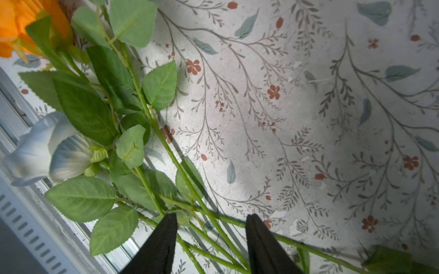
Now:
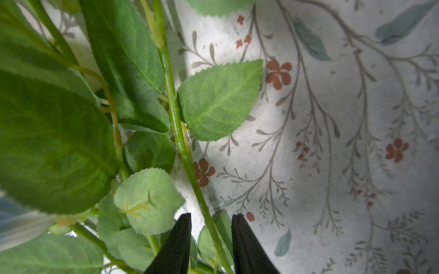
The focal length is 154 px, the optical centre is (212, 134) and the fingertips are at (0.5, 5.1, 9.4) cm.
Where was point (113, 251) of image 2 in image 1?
[120, 190]
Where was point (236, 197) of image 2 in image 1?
[191, 145]
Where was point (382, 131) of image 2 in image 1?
[260, 83]
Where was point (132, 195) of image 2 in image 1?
[125, 146]
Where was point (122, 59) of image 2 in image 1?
[112, 77]
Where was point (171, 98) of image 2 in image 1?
[138, 90]
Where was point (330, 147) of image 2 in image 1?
[235, 99]
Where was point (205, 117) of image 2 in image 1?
[157, 96]
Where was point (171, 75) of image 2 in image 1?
[136, 79]
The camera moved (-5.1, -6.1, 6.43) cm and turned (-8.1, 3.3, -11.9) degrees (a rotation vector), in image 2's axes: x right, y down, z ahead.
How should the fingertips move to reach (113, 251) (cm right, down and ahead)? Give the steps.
Match in image 1: (120, 190)
Lens distortion: small
Without the rotation = (120, 190) rotated by (8.1, -3.3, 11.9) degrees = (103, 147)
Parallax in y = 147 - 251 = -104 px
Pixels from centre = 147 - 134 = 13 px
Depth = (focal length × move down - pixels from centre × move ahead) / parallax = (154 × (-6.1) - 13 × 6.43) / (-104) = (-939.4 - 83.59) / (-104) = -1022.99 / (-104) = 9.8 cm
Right of the camera ≈ -6.3 cm
Down from the camera ≈ 7.0 cm
Offset = (right, down, depth) - fingertips = (-6.3, 7.0, 9.8) - (0.5, 5.1, 9.4) = (-6.8, 1.9, 0.4) cm
Between the fingers? no
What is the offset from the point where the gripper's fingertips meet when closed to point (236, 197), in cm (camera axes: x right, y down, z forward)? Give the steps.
Match in image 1: (191, 145)
Lens distortion: small
Without the rotation = (191, 145) rotated by (8.1, -3.3, 11.9) degrees = (182, 118)
Parallax in y = 118 - 197 = -79 px
Pixels from centre = 118 - 134 = -16 px
Depth = (focal length × move down - pixels from centre × move ahead) / parallax = (154 × (-6.1) - (-16) × 6.43) / (-79) = (-939.4 - (-102.88)) / (-79) = -836.52 / (-79) = 10.6 cm
Right of the camera ≈ 1.7 cm
Down from the camera ≈ 4.1 cm
Offset = (right, down, depth) - fingertips = (1.7, 4.1, 10.6) - (0.5, 5.1, 9.4) = (1.2, -1.0, 1.2) cm
Between the fingers? no
